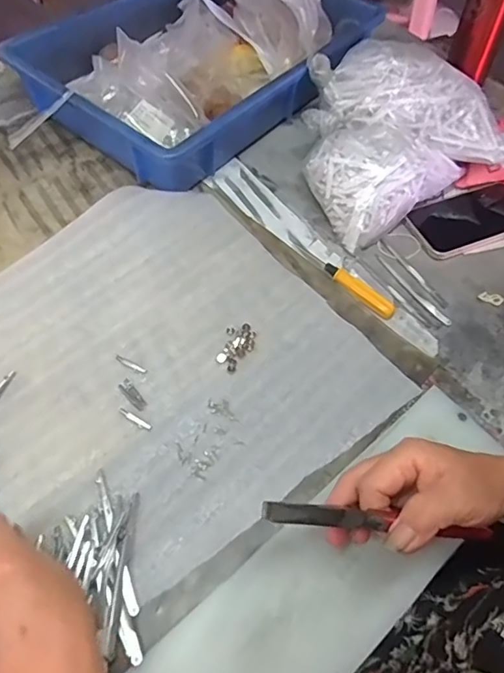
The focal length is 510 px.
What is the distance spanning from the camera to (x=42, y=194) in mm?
582

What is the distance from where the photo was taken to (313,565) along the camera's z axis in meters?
0.38

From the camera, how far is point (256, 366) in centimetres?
47.0

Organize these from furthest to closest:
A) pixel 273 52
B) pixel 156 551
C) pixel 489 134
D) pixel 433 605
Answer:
1. pixel 273 52
2. pixel 489 134
3. pixel 433 605
4. pixel 156 551

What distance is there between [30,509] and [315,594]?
219 mm

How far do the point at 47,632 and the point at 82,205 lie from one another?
1.414ft

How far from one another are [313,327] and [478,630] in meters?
0.27

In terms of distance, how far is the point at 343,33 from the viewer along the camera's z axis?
699 mm

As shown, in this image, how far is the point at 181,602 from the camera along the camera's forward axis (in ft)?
1.22

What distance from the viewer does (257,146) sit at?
64.2cm

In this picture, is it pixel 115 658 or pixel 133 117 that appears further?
pixel 133 117

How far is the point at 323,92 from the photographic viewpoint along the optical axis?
592 mm

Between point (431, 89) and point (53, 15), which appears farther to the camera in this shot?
point (53, 15)

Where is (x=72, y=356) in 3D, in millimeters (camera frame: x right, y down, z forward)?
(-163, 17, 470)

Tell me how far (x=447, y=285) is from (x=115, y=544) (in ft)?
1.28

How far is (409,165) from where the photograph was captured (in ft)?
1.70

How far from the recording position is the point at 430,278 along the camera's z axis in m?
0.53

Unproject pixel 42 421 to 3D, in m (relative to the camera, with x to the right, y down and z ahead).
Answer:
(-0.176, 0.070, 0.439)

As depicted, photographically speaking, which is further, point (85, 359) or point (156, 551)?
point (85, 359)

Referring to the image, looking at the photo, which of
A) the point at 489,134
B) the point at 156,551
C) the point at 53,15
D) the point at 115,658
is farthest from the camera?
the point at 53,15

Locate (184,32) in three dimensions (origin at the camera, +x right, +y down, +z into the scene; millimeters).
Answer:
(-94, -425, 682)

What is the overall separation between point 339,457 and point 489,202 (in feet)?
1.33

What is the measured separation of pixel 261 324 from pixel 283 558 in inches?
8.09
